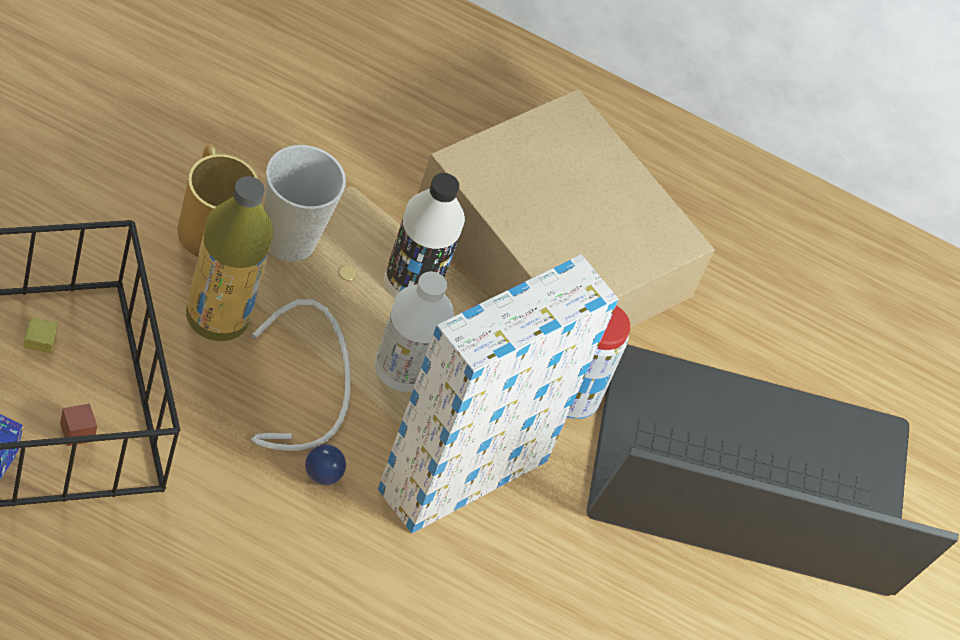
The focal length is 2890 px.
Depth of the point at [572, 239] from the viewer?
10.3 feet
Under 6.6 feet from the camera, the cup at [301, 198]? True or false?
False
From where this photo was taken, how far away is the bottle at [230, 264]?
9.8 feet
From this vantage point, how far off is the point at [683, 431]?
10.3 feet
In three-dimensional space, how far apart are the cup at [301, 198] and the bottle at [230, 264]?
0.7 feet
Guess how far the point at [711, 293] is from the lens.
10.7 feet
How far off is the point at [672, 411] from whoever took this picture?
10.3 feet
